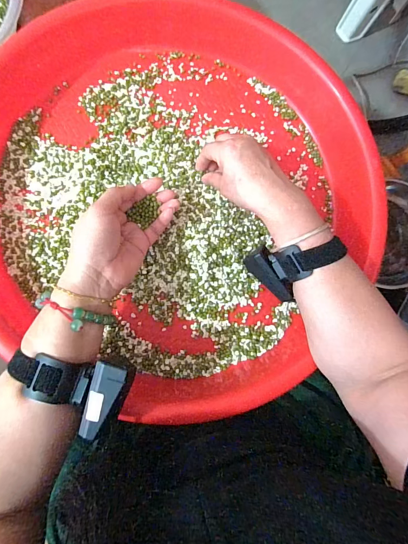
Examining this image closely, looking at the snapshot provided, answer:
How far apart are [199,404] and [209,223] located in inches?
8.40

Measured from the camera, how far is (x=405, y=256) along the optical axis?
1.987 ft

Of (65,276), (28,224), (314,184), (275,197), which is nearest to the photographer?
(65,276)

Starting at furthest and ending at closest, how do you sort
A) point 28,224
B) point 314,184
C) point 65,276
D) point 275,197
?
point 314,184 → point 28,224 → point 275,197 → point 65,276

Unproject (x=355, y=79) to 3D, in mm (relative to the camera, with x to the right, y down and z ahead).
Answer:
(445, -571, 956)

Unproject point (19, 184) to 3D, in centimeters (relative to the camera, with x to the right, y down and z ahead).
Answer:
(-23.9, -11.4, 40.1)

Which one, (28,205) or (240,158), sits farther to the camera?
(28,205)

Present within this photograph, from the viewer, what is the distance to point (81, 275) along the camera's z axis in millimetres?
294

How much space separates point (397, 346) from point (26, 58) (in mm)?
537

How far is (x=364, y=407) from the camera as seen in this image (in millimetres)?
328

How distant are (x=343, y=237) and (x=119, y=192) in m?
0.309

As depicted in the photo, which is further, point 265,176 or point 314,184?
point 314,184

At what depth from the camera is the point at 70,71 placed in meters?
0.432

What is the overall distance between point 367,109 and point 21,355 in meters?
1.124

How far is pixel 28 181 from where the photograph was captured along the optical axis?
1.318 ft

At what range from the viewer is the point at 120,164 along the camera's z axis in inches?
16.69

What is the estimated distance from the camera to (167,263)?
405 millimetres

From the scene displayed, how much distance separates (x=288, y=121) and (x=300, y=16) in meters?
0.782

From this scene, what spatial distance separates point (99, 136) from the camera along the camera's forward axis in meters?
0.425

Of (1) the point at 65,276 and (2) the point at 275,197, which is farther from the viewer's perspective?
(2) the point at 275,197

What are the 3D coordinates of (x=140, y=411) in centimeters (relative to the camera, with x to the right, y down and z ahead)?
(-6.7, 14.5, 34.7)

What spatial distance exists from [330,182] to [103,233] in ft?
1.123

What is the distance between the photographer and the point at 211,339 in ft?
1.384
